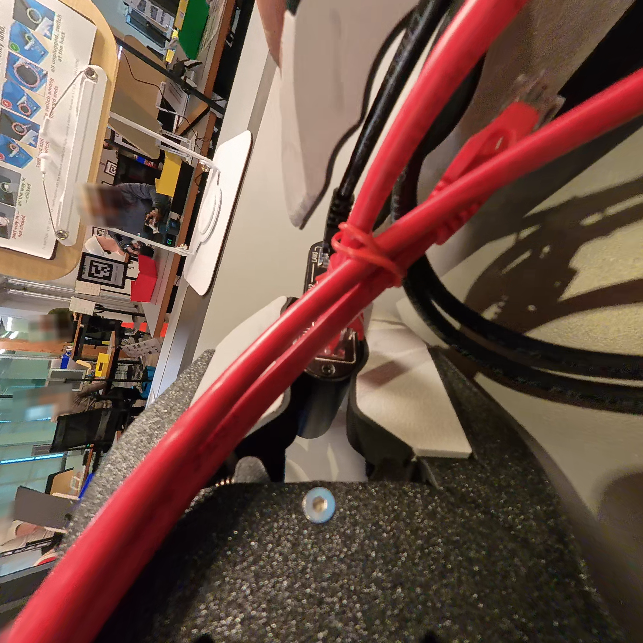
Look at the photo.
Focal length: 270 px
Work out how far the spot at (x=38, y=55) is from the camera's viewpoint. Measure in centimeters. 30.0 cm
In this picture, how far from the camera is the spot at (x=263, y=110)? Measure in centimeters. 33.0 cm
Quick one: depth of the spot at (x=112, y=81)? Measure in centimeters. 33.3 cm
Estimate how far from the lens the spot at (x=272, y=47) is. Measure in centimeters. 9.4 cm
